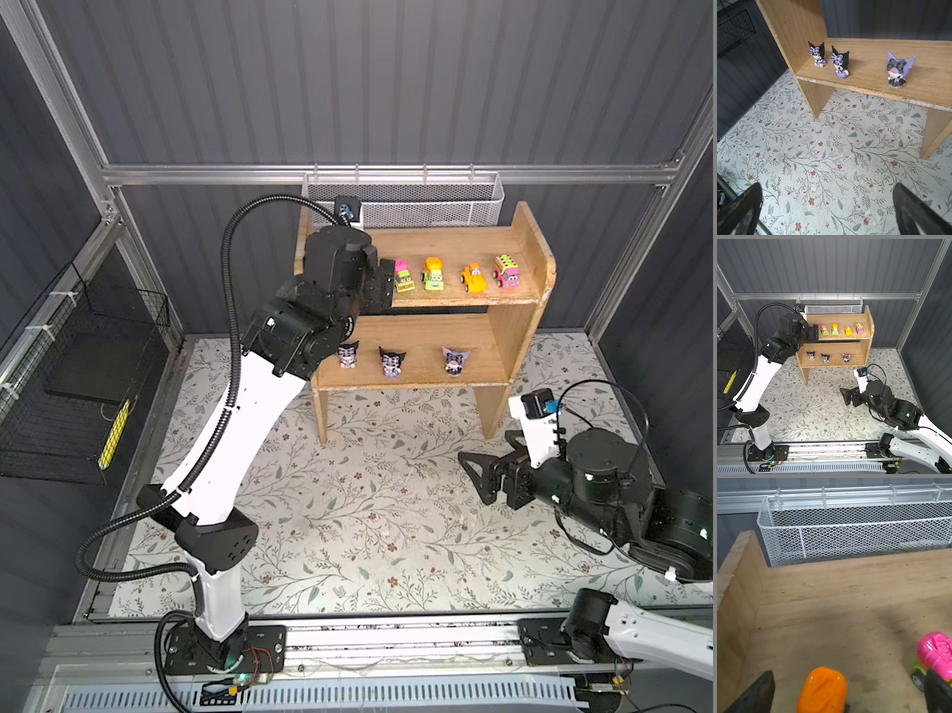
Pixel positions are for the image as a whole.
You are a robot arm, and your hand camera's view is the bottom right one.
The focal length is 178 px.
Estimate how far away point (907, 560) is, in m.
0.243
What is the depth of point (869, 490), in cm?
36.1
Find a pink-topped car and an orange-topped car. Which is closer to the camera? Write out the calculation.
Pink-topped car: pixel (942, 656), depth ≈ 11.7 cm
Orange-topped car: pixel (822, 696), depth ≈ 9.4 cm
Comparison: 9.4 < 11.7
Closer: orange-topped car
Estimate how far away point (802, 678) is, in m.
0.139
